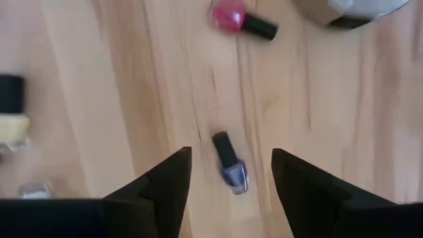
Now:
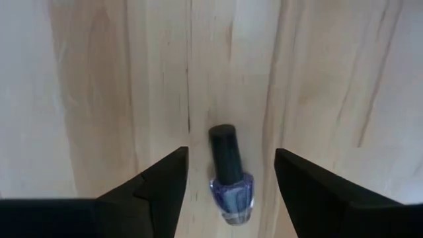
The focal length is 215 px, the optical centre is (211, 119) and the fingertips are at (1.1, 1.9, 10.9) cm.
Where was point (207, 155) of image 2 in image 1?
[214, 152]
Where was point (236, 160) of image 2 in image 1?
[231, 151]
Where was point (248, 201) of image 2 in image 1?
[245, 176]
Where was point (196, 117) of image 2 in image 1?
[203, 130]
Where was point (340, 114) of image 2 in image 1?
[290, 112]
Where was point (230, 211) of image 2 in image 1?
[234, 185]
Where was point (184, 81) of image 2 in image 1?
[192, 110]
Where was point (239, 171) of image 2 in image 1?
[235, 159]
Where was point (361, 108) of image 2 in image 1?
[303, 107]
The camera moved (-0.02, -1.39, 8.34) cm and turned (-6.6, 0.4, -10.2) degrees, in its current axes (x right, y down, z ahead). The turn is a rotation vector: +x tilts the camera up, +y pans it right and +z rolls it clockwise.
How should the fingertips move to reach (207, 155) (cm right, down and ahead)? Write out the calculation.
Same point in image 1: (214, 152)
Lens distortion: small
Corrected for the turn = (214, 152) rotated by (6.6, -0.4, 10.2) degrees = (209, 127)
Parallax in y = 127 − 155 = -28 px
Pixels from centre = 127 − 119 = 8 px
Depth = (focal length × move down − pixels from centre × move ahead) ÷ parallax = (215 × (-1.39) − 8 × 8.34) ÷ (-28) = (-298.85 − 66.72) ÷ (-28) = -365.57 ÷ (-28) = 13.1 cm
Right of the camera = (x − centre x) × depth ÷ focal length = (207 − 211) × 13.1 ÷ 215 = -0.2 cm
Down from the camera = (y − centre y) × depth ÷ focal length = (155 − 119) × 13.1 ÷ 215 = 2.2 cm
From the fingertips = (right, down, depth) − fingertips = (-0.2, 2.2, 13.1) − (1.1, 1.9, 10.9) = (-1.3, 0.3, 2.2) cm
Is that point where the fingertips would close? no
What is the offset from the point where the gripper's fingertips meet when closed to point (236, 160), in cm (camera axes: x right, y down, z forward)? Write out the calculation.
Same point in image 1: (231, 151)
Lens distortion: small
Corrected for the turn = (231, 151) rotated by (6.6, -0.4, 10.2) degrees = (226, 129)
Parallax in y = 129 − 160 = -31 px
Pixels from centre = 129 − 119 = 10 px
Depth = (focal length × move down − pixels from centre × move ahead) ÷ parallax = (215 × (-1.39) − 10 × 8.34) ÷ (-31) = (-298.85 − 83.4) ÷ (-31) = -382.25 ÷ (-31) = 12.3 cm
Right of the camera = (x − centre x) × depth ÷ focal length = (236 − 211) × 12.3 ÷ 215 = 1.4 cm
Down from the camera = (y − centre y) × depth ÷ focal length = (160 − 119) × 12.3 ÷ 215 = 2.3 cm
From the fingertips = (right, down, depth) − fingertips = (1.4, 2.3, 12.3) − (1.1, 1.9, 10.9) = (0.3, 0.4, 1.4) cm
Is that point where the fingertips would close? maybe
